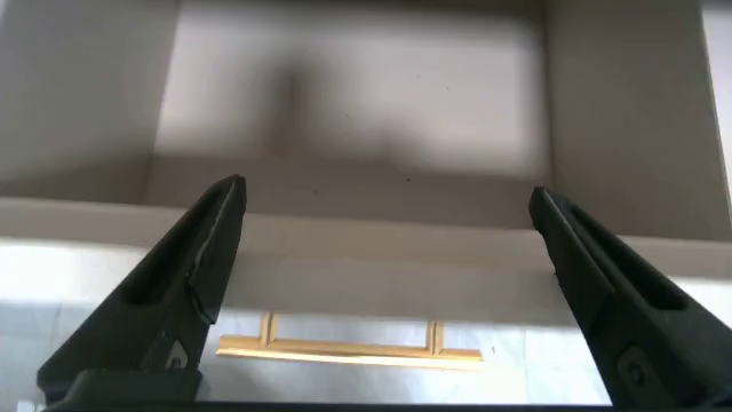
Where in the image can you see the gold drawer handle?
(350,342)

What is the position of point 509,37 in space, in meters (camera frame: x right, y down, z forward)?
(0.125, -0.146, 0.321)

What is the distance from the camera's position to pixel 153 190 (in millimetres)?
298

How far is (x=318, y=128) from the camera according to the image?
0.306 metres

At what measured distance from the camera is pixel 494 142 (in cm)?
30.8

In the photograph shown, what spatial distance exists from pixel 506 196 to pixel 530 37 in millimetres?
143

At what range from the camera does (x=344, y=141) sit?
0.305 m

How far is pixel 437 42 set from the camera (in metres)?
0.318

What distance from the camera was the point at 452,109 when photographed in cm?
31.1

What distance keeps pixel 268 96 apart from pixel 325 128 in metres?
0.055

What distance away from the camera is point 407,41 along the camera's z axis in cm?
31.8

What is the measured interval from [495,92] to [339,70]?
0.437 ft

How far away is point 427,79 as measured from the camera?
314mm

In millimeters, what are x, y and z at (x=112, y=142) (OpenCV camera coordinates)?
(-175, -44, 257)

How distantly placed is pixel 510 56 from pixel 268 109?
210 mm
